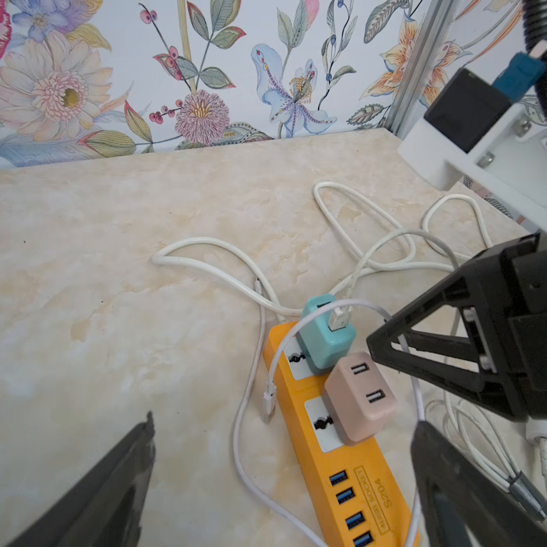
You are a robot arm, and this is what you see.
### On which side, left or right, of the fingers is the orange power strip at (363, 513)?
Right

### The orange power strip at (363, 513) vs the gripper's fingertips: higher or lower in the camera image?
Lower

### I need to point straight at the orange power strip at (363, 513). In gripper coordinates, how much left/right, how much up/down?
Right: 46mm and down: 112mm

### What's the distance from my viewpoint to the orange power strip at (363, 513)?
178mm

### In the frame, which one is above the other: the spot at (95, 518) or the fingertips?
The fingertips

